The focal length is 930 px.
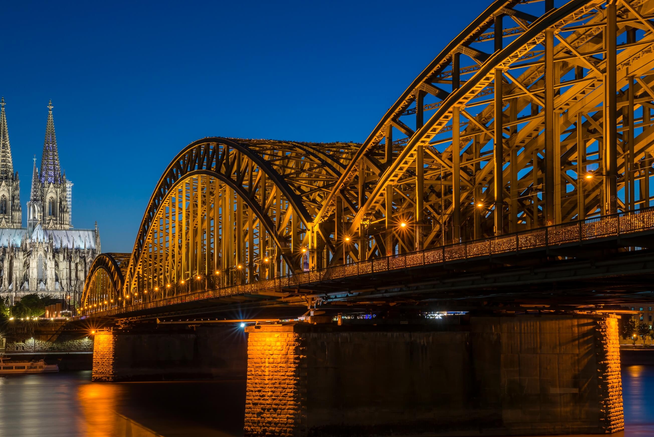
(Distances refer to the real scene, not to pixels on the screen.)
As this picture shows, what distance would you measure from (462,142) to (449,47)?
27.8ft

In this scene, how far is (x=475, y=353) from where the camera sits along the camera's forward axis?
4784 centimetres

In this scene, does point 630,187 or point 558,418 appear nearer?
point 630,187

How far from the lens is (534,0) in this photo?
40527 millimetres

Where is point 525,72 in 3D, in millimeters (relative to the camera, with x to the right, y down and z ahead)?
(10377, -7610, 48911)

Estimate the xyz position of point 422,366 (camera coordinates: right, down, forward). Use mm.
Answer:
(4771, 7408, 46938)

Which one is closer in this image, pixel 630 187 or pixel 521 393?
pixel 630 187

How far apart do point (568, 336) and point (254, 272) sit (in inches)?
1401

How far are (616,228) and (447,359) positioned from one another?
1953cm

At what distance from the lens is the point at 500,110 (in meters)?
39.9

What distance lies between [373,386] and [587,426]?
1144 centimetres

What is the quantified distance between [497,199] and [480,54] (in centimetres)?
797

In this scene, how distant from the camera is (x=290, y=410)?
45.6 metres

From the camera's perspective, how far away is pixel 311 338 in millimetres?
46165

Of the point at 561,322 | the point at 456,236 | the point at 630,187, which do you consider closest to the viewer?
the point at 630,187

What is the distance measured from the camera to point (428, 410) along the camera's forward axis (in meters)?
46.2

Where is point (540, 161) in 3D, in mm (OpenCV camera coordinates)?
(11034, -2941, 48352)

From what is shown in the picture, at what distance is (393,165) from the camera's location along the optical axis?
160ft

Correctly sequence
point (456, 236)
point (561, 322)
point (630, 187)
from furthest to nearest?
point (561, 322), point (456, 236), point (630, 187)

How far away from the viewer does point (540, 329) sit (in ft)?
160

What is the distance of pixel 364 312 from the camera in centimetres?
6071

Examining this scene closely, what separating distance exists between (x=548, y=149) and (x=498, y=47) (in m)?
7.10
